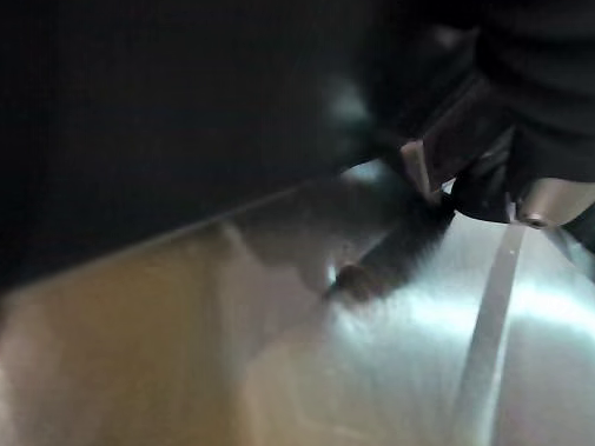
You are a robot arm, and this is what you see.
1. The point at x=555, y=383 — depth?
6.9cm or so.
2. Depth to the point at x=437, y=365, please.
It's about 6.3cm away.
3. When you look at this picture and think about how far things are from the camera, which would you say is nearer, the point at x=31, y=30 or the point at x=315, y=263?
The nearer one is the point at x=31, y=30.
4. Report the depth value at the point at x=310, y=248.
Roughly 6.2cm from the viewpoint.
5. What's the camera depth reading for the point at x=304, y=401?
Its depth is about 6.7cm.
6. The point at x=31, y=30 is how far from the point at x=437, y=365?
They're about 7.0cm apart.
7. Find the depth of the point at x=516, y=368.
That's 6.5cm.
